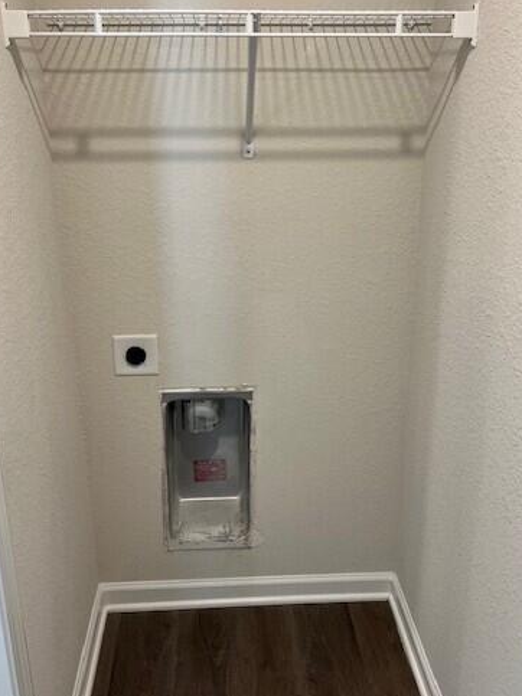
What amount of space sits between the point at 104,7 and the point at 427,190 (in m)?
0.88

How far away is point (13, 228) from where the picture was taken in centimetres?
129

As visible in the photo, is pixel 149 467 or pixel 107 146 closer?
pixel 107 146

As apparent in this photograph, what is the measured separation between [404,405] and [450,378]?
40 cm

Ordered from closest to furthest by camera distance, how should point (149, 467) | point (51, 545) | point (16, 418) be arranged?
point (16, 418) < point (51, 545) < point (149, 467)

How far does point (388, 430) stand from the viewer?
194 centimetres

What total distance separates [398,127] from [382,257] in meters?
0.33

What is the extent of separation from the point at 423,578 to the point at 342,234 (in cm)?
94

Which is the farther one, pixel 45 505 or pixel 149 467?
pixel 149 467

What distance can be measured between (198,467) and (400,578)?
0.70 metres

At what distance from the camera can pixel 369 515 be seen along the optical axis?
204cm

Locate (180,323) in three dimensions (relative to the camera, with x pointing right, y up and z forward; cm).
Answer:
(-21, 7, 179)

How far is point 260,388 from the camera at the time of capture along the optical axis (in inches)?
73.8

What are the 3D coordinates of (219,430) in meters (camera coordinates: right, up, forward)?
(-0.12, -0.25, 2.04)

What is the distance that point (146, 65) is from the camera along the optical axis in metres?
1.55

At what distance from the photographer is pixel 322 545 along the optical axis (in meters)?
2.08

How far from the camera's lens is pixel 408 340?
1841 millimetres

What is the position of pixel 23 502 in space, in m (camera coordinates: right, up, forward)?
(-0.46, -0.30, 1.32)

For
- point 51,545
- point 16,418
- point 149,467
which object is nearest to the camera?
point 16,418

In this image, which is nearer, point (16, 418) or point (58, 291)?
point (16, 418)

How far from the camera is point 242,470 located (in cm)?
209

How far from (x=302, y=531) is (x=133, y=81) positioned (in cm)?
136

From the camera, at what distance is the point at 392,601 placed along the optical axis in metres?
2.11
